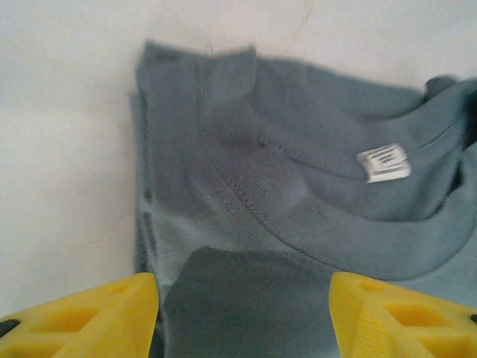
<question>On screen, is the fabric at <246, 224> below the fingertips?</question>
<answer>no</answer>
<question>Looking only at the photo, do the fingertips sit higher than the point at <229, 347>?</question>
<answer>yes</answer>
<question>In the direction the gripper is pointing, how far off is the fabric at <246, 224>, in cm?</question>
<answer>4</answer>
